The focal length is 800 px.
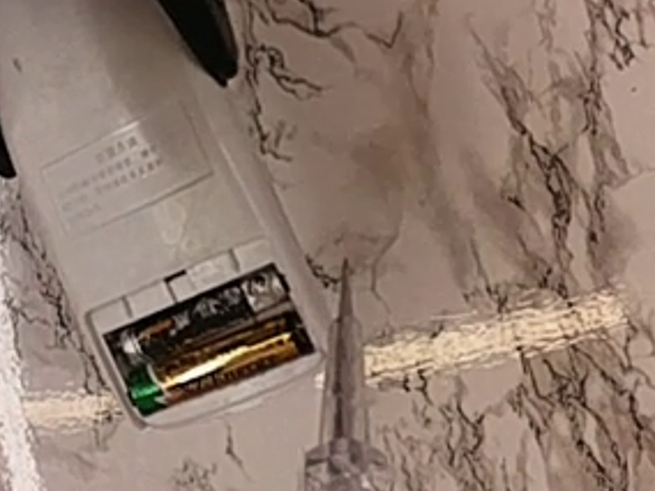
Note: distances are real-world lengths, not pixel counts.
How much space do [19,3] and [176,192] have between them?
57mm

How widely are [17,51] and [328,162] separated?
0.17 metres

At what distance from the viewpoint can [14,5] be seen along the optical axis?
0.17m

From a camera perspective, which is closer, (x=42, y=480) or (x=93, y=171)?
(x=93, y=171)

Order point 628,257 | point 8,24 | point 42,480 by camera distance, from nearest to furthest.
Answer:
point 8,24 → point 42,480 → point 628,257

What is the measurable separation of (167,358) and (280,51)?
0.579 ft

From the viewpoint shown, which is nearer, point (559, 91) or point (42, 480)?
point (42, 480)

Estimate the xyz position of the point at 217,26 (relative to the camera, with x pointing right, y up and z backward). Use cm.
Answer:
(-2.3, 4.5, -15.8)

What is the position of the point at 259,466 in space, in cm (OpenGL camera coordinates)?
(-2.6, -8.6, -30.0)

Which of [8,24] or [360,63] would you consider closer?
[8,24]

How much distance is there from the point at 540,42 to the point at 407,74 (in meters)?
0.06

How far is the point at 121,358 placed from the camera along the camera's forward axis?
181mm

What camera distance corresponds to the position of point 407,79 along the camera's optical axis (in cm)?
32.2

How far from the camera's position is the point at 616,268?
1.040 ft

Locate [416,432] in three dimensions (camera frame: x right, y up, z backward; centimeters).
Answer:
(3.4, -7.3, -30.5)

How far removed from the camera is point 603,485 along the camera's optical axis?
1.003ft

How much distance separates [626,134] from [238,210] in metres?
0.22

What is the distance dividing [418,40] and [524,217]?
0.283ft

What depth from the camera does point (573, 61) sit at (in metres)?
0.33

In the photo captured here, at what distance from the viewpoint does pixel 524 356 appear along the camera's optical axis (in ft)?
1.02

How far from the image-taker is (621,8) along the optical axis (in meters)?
0.33

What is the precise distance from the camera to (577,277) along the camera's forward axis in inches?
12.42

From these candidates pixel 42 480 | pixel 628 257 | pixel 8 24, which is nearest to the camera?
pixel 8 24
